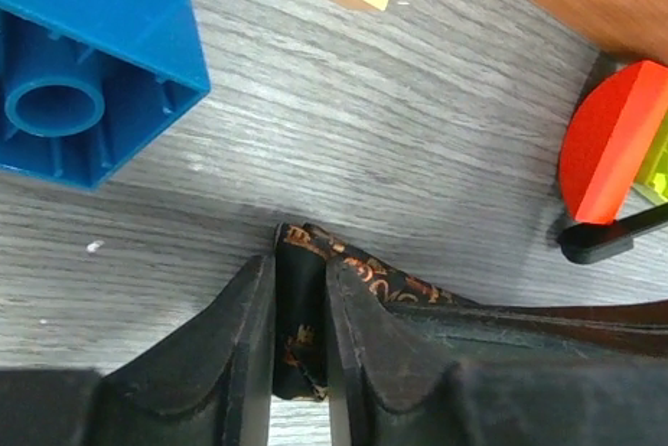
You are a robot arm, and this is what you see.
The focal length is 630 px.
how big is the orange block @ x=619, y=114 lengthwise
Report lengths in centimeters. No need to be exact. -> 5
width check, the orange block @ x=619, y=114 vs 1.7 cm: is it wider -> yes
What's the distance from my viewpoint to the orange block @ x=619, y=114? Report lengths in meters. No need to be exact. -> 0.19
